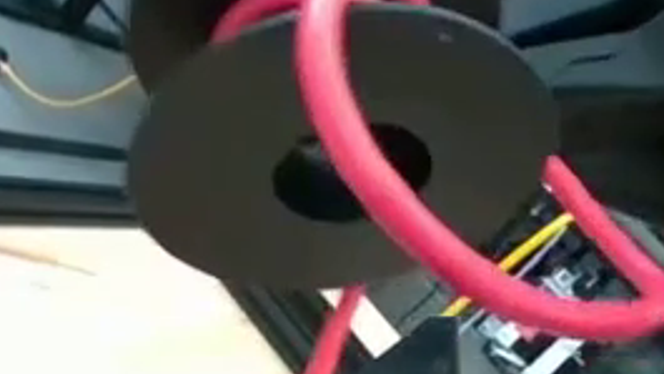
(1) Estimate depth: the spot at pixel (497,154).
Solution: 12.7 cm
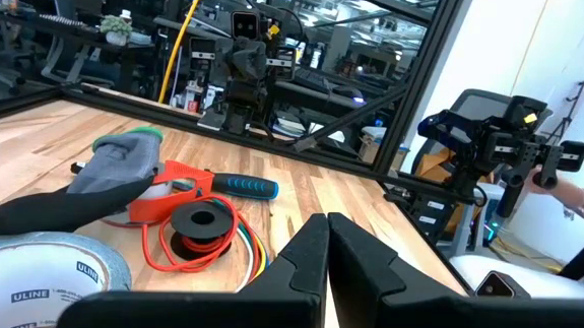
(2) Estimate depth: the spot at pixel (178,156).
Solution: 58.7 cm
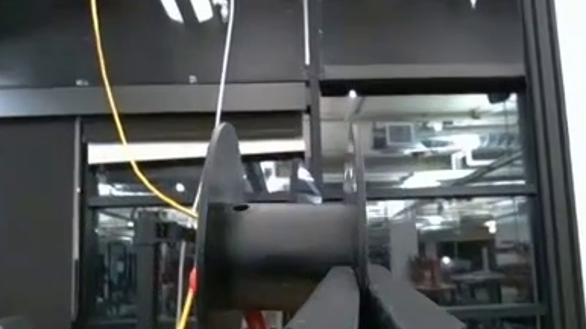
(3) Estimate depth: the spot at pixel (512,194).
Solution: 361.4 cm
